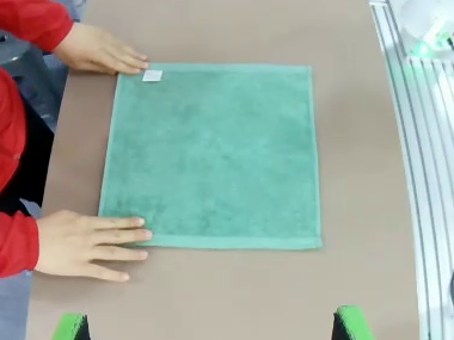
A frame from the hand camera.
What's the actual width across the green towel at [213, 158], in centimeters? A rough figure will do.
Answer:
Somewhere near 35 centimeters.
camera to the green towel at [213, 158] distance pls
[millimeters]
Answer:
It's roughly 697 millimeters from the lens.
